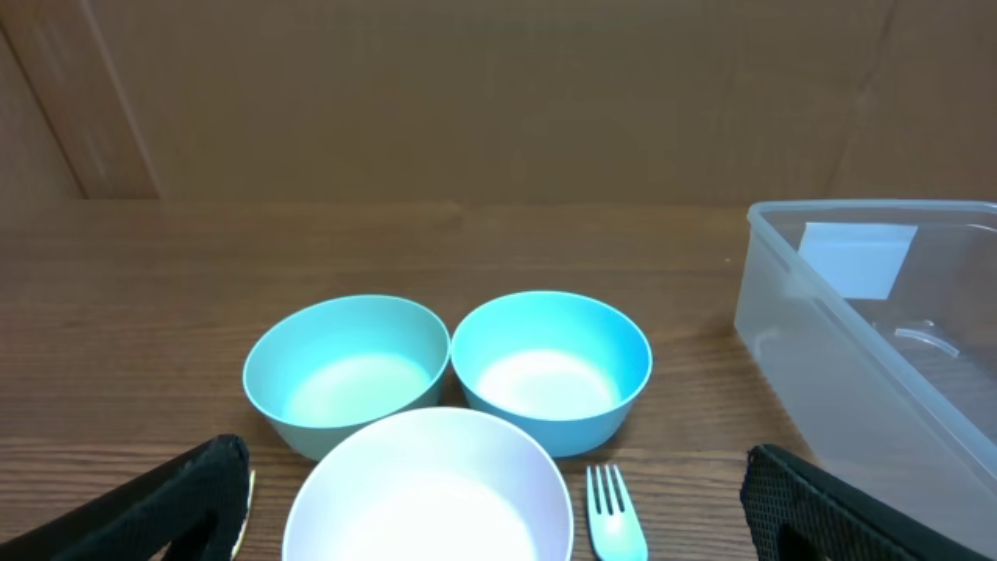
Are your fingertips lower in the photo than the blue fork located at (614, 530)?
No

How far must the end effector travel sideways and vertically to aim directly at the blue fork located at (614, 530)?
Right 0.06 meters / down 0.15 meters

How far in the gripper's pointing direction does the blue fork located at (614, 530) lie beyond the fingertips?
~0.10 meters

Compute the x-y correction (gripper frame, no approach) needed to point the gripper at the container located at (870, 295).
Right 0.28 meters / down 0.11 meters

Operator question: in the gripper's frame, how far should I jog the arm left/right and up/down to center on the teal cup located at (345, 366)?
Left 0.11 meters / down 0.14 meters

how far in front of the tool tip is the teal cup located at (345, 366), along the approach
~0.22 meters

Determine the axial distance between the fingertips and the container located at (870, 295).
~0.27 meters

